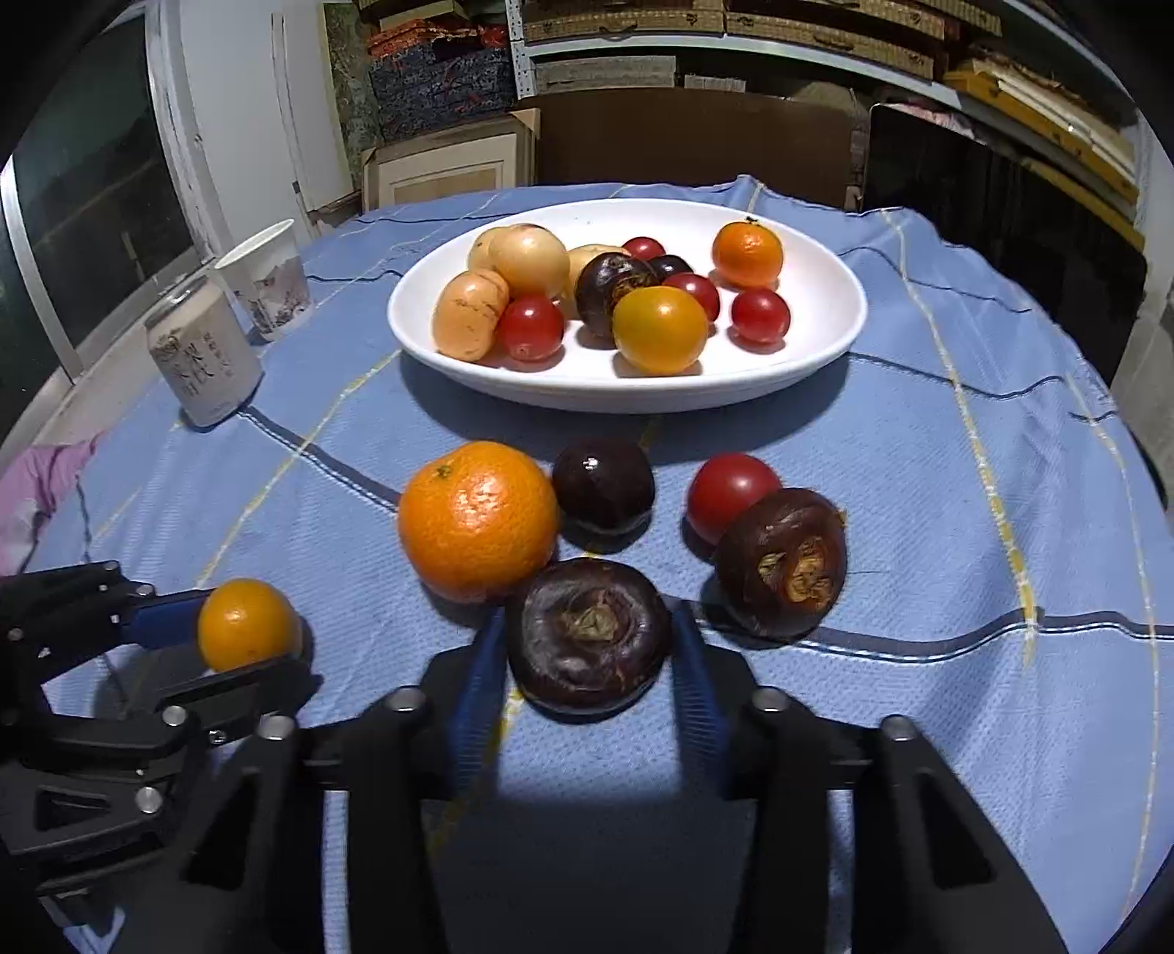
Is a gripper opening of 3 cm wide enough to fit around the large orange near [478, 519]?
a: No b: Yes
a
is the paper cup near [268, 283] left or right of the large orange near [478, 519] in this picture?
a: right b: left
b
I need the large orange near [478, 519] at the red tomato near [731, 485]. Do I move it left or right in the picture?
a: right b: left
a
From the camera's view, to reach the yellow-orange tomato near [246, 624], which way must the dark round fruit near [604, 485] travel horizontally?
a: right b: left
b
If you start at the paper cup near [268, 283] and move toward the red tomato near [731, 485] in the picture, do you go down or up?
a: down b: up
a
